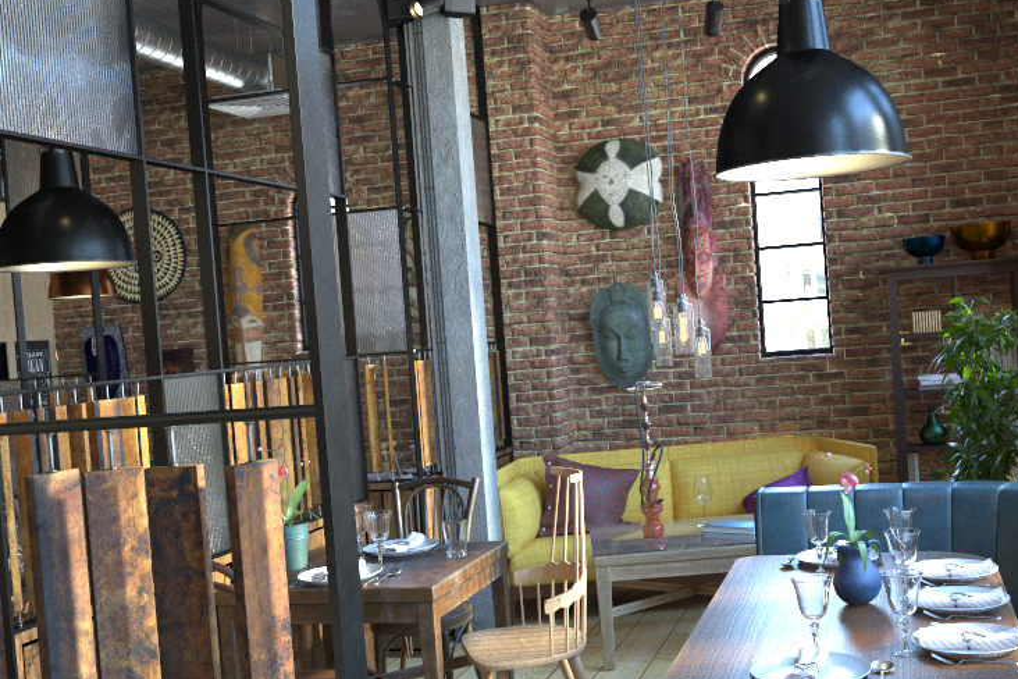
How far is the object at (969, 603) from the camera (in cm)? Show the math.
Edges: (918, 601), (1009, 601)
Actual size: about 24.6 cm
Size in the image = 1009 - 918 = 91 px
Focal length: about 1230 px
Distance = focal length * actual size / size in the image = 1230 * 24.6 / 91 = 332.5 cm
